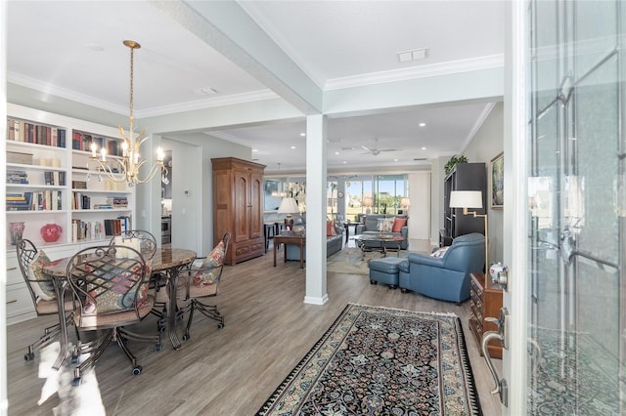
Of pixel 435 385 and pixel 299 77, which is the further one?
pixel 299 77

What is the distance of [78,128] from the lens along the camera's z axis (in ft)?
14.3

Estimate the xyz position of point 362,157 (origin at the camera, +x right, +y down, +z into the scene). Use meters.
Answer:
(1.62, -1.65, 10.35)

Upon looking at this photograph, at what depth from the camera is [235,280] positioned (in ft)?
17.5

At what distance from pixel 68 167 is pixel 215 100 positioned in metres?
2.17

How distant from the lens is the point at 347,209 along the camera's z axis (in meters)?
14.0

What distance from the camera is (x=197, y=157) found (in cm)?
667

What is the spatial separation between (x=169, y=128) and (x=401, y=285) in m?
4.39

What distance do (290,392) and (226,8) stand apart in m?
2.77

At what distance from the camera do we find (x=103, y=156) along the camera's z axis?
3.11 meters

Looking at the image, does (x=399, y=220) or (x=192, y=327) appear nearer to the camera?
(x=192, y=327)

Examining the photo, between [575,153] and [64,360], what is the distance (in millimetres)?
3549

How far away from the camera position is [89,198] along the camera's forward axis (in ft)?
15.2

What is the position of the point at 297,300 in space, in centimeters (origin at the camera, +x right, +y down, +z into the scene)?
(-21, 126, 430)

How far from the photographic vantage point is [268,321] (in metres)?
3.54

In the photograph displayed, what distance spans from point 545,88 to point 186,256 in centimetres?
316

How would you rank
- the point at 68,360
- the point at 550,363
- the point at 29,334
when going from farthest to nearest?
1. the point at 29,334
2. the point at 68,360
3. the point at 550,363

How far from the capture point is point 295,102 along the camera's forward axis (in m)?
3.61

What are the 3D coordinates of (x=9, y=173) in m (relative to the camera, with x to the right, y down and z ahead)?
(-3.57, -0.41, 3.70)

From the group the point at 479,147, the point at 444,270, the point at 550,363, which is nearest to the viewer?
the point at 550,363

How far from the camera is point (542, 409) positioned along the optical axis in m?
0.81

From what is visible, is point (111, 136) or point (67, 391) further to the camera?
point (111, 136)

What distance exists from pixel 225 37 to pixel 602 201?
2.38 metres
